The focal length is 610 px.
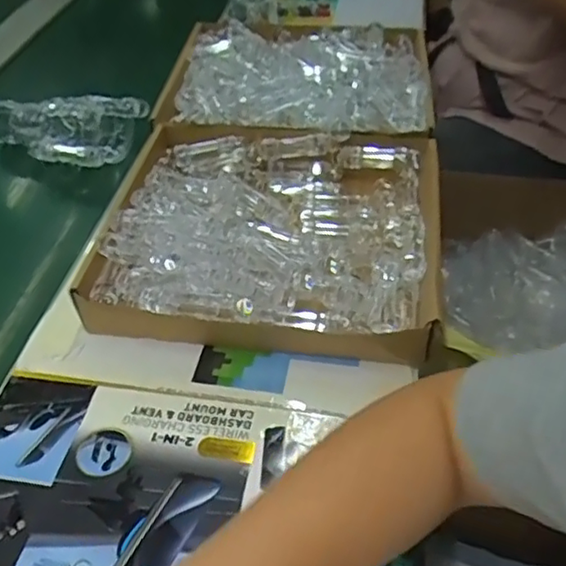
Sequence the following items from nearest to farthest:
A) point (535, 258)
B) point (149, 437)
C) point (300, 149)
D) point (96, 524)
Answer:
1. point (96, 524)
2. point (149, 437)
3. point (300, 149)
4. point (535, 258)

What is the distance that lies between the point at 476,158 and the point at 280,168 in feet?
1.354

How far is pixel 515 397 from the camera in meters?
0.338

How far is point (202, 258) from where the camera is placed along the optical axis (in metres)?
0.509

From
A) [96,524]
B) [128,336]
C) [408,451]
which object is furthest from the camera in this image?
[128,336]

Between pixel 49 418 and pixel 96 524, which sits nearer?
pixel 96 524

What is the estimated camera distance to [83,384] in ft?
1.671

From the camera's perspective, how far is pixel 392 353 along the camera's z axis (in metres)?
0.496

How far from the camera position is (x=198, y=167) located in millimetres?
676

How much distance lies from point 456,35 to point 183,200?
24.27 inches

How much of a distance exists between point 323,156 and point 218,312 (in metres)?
0.262

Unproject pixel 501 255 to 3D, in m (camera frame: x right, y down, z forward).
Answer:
(0.289, -0.036, 0.816)

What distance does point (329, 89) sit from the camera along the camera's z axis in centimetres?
70.5

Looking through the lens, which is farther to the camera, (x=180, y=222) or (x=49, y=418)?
(x=180, y=222)

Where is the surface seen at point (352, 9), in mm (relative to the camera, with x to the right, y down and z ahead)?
(127, -498, 1114)

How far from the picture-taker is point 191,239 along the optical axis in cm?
52.6

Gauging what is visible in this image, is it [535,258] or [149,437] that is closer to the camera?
[149,437]

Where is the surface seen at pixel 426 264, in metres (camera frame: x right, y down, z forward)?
(0.122, -0.016, 0.524)

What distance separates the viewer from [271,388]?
501 mm

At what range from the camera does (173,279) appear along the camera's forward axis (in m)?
0.497

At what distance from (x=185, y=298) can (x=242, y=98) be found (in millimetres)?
299

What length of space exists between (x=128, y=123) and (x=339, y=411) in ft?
1.552

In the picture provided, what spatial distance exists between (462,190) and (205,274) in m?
0.492
